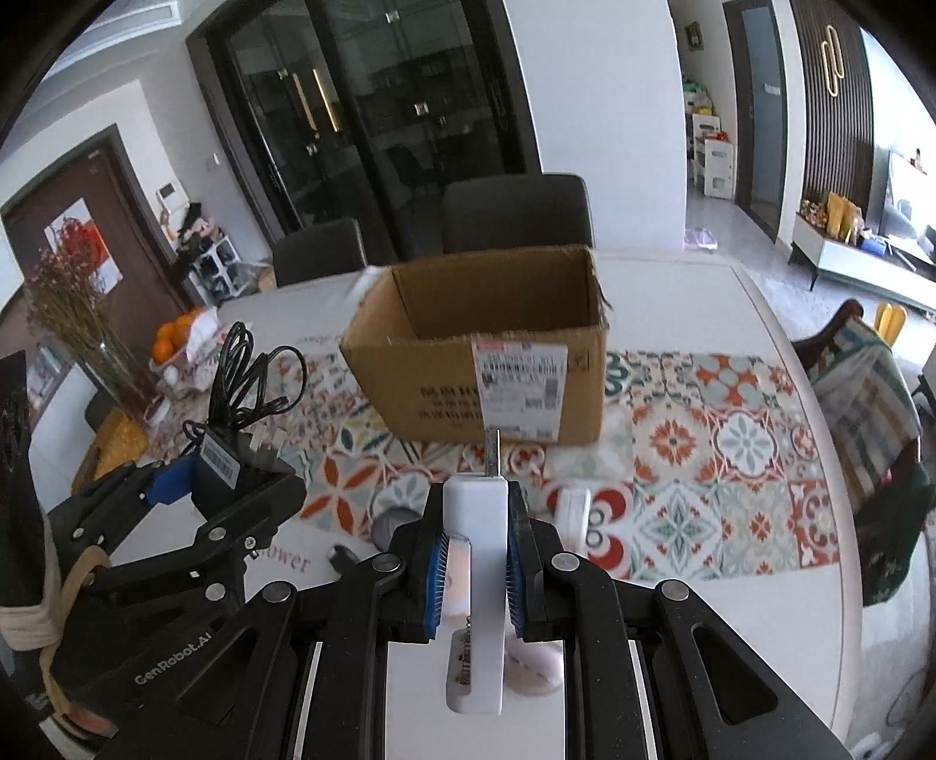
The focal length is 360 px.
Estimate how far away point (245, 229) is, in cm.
167.3
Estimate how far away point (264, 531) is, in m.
0.11
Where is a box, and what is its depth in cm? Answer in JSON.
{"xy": [485, 374], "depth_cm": 30.1}
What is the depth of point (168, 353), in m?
0.66
